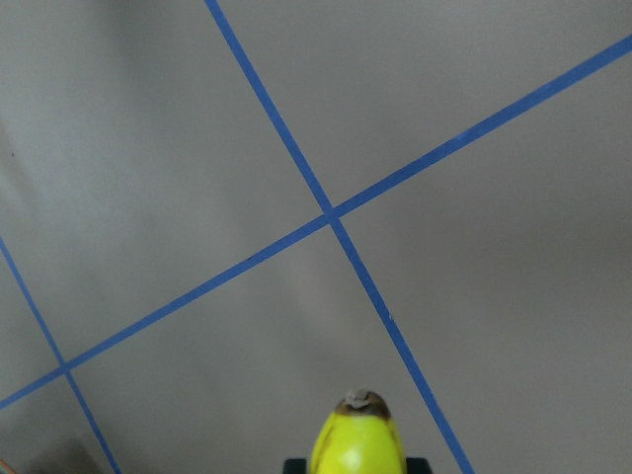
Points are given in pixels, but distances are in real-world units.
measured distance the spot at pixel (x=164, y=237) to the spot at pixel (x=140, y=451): 0.264m.
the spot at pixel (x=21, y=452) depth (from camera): 0.617m.
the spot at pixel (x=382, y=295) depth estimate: 0.399m.
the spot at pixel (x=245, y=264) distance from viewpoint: 0.444m.
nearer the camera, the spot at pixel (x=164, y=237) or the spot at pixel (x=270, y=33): The spot at pixel (x=270, y=33).
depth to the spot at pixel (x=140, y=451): 0.534m.
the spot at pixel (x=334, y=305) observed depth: 0.417m.
